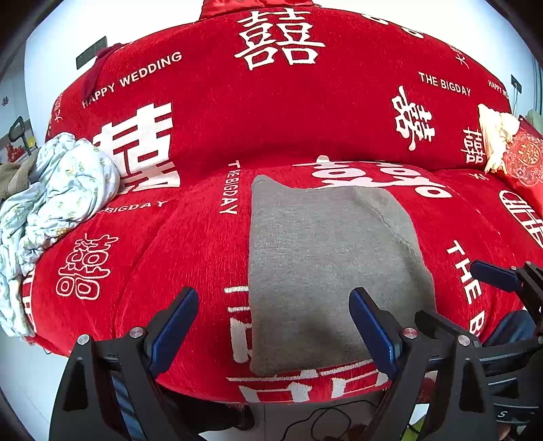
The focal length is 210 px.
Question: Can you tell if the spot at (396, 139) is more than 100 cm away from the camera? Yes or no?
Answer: No

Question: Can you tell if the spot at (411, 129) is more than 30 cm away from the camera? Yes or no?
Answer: Yes

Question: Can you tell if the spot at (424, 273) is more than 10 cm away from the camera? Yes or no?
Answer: Yes

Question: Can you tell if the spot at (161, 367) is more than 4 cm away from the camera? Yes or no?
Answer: Yes

